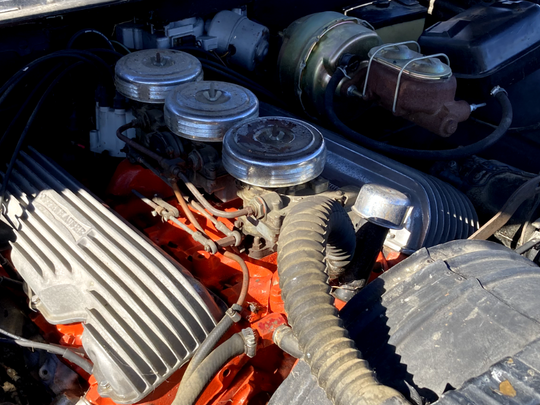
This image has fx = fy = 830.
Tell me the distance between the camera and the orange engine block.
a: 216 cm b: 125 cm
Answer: b
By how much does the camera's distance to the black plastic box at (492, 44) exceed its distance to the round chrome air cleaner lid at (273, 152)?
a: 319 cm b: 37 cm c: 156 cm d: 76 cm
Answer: b
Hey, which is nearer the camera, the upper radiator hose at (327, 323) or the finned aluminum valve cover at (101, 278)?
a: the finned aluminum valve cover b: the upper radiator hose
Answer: b
